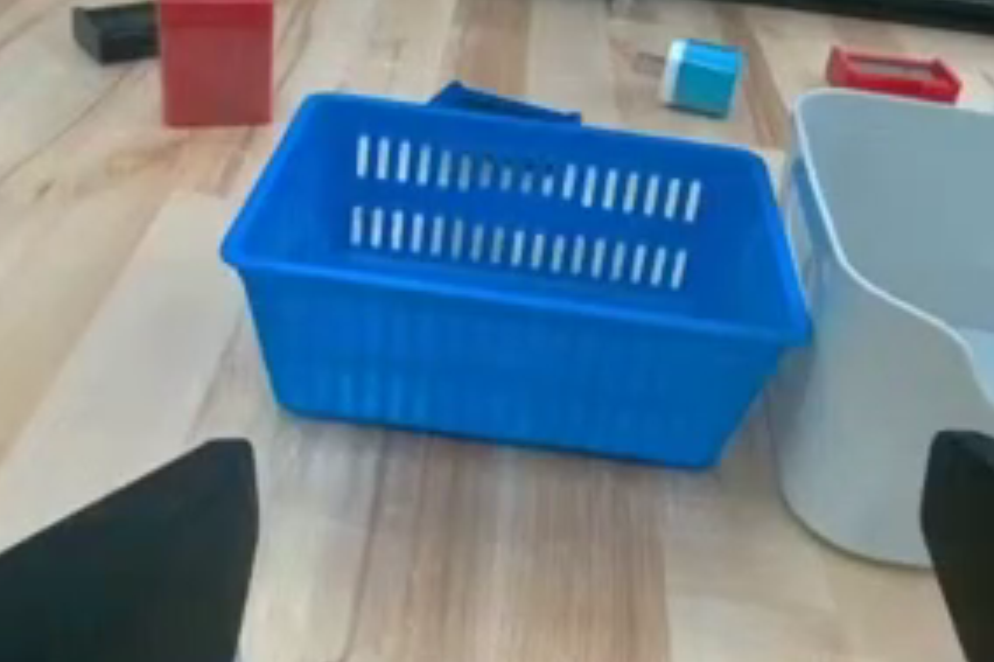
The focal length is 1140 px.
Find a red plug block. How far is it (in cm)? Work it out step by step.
Pixel: (211, 15)
Edge pixels: (162, 52), (271, 52)
Apparent span = 271 - 162 = 109 px
Actual span ≈ 4.4 cm
Distance = focal length × actual span / apparent span = 1140 × 4.4 / 109 = 46.0 cm
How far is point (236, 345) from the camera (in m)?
0.36
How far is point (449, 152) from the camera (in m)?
0.39
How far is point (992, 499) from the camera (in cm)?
9.5
